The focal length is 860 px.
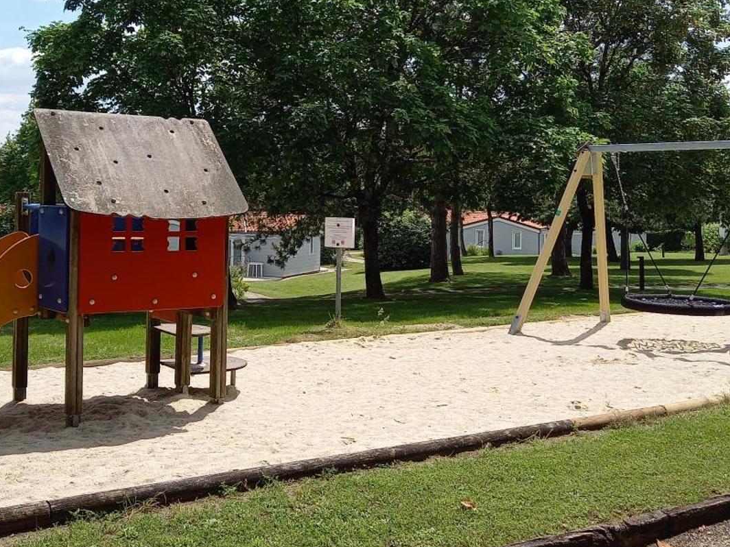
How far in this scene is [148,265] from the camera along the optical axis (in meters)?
8.30

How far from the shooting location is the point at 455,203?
25255mm

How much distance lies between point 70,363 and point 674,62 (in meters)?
22.7

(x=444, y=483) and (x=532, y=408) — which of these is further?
(x=532, y=408)

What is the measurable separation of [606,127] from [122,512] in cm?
2098

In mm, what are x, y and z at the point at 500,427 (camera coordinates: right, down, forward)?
(1169, 1321, 7750)

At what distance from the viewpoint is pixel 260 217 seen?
2641 cm

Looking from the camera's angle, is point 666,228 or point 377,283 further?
point 666,228

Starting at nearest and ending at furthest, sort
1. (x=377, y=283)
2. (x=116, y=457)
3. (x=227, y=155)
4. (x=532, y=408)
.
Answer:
(x=116, y=457)
(x=532, y=408)
(x=227, y=155)
(x=377, y=283)

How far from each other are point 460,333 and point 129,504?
9671mm

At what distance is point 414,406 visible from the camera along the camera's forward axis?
8.79 meters

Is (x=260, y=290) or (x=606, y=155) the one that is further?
(x=260, y=290)

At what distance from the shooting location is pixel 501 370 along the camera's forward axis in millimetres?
11006

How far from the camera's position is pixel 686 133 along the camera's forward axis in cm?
2506

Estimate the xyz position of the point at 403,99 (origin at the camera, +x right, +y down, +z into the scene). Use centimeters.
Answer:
(86, -396, 1928)

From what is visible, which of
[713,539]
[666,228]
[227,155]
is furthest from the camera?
[666,228]

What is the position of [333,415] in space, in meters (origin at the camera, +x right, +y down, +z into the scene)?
(-0.31, 1.33, 8.31)

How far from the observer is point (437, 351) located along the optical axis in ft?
41.5

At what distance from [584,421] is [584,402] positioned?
1146 millimetres

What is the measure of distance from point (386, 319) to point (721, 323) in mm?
6097

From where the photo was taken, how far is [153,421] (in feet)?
26.6

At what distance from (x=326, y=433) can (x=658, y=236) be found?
1635 inches

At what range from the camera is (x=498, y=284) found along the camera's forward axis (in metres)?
27.8
